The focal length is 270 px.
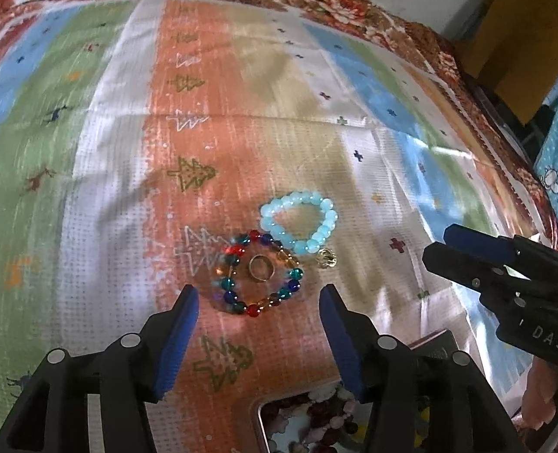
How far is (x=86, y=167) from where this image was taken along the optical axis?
0.176 metres

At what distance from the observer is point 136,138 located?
0.682 ft

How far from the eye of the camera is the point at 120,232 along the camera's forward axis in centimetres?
16.6

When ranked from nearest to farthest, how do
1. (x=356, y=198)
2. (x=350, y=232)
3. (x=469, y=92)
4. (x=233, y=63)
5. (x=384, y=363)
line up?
(x=384, y=363) < (x=350, y=232) < (x=356, y=198) < (x=233, y=63) < (x=469, y=92)

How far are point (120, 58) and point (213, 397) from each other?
1.261 feet

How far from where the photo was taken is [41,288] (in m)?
0.121

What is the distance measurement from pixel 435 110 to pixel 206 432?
745mm

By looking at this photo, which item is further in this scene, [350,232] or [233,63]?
[233,63]

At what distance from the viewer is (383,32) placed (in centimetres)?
70.9

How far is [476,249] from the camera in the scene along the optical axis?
15.4cm

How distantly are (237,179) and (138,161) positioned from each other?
0.089m

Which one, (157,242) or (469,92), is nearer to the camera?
(157,242)

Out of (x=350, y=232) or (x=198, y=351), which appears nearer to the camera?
(x=198, y=351)

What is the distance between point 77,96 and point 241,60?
8.90 inches

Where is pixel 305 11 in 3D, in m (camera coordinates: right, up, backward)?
(0.089, 0.605, -0.572)

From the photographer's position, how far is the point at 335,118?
12.67 inches

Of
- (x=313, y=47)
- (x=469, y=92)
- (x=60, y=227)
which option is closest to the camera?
(x=60, y=227)

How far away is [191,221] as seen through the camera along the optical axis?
194 mm

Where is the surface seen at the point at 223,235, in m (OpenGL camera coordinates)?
(-0.042, -0.007, -0.199)

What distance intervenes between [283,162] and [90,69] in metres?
0.271

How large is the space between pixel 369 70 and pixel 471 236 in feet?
1.557

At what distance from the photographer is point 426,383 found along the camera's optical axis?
6.2cm

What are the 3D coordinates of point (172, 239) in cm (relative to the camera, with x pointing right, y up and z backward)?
(-7.7, -1.0, -18.2)
